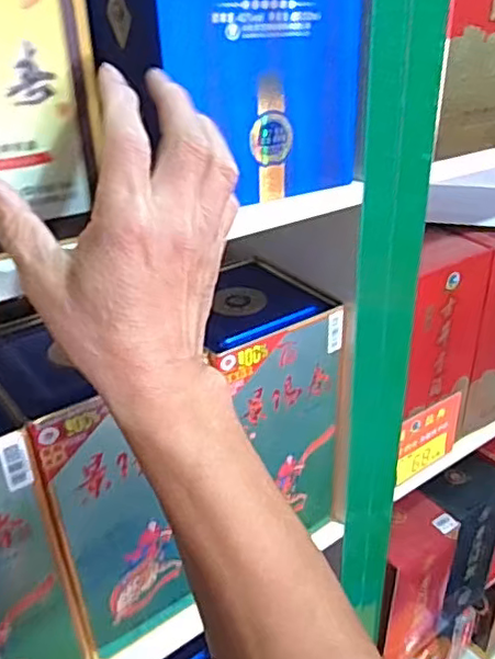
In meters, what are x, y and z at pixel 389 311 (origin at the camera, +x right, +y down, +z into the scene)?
(0.135, -0.016, 0.599)

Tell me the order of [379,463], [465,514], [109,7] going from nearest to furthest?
[109,7] < [379,463] < [465,514]

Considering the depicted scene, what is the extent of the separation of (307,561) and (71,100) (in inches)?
11.34

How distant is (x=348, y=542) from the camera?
0.73 m

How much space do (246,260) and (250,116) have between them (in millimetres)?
245

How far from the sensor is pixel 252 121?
444 mm

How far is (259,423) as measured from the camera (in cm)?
57.5

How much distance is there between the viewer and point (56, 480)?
478 millimetres

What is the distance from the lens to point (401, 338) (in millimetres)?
629

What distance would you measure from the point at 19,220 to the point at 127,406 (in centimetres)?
10.8

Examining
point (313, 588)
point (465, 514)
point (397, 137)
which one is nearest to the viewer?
point (313, 588)

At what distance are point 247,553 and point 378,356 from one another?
324 mm

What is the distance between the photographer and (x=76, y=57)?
37.3cm

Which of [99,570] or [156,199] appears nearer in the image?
[156,199]

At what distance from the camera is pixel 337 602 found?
34.5 centimetres

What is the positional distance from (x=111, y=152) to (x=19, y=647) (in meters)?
0.39

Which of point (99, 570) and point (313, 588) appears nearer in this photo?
point (313, 588)

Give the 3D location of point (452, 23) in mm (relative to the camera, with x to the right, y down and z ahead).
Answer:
(165, -244, 504)

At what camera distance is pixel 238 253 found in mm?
681

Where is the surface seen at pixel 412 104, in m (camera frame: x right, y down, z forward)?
(0.135, -0.183, 0.517)

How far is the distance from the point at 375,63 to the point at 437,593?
0.78 meters

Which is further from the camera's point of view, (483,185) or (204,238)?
(483,185)

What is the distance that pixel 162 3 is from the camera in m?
0.39
